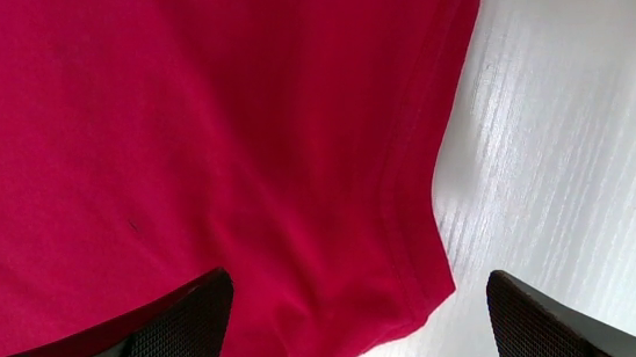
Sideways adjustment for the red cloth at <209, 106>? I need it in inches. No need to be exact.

2 in left.

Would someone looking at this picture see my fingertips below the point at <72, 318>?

No.

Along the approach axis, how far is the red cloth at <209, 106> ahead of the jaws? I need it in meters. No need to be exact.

0.06 m.

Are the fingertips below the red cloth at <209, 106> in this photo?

Yes.

